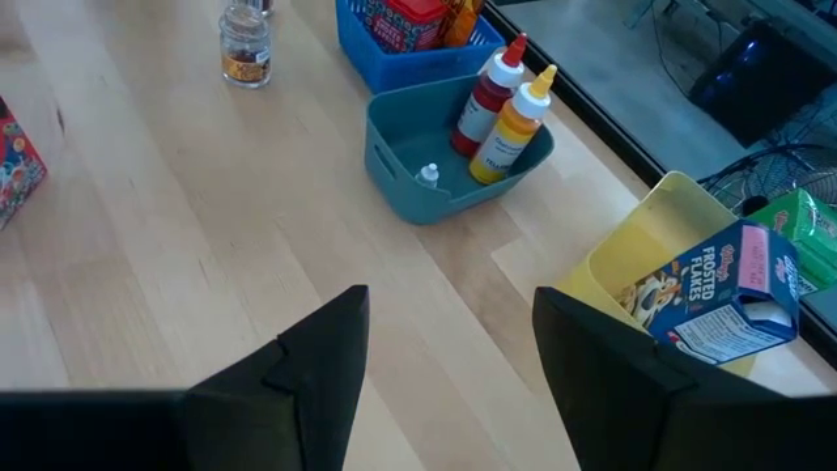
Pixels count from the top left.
<question>Would the gripper's fingertips need to travel more than 39 cm in a straight line to reach the grey tray seen at 406,198? Yes or no?</question>
<answer>No</answer>
<question>Left or right in the image: which way should the yellow tray seen at 614,270 be moved to line up with the gripper?</question>
<answer>left</answer>
<question>Vertically in the frame, which direction is the yellow tray seen at 614,270 from the grey tray seen at 406,198: down or up?</question>
<answer>down</answer>
<question>Is 50 cm forward too far, in the sense that the gripper's fingertips would go past the yellow tray seen at 614,270? Yes or no?</question>
<answer>Yes</answer>
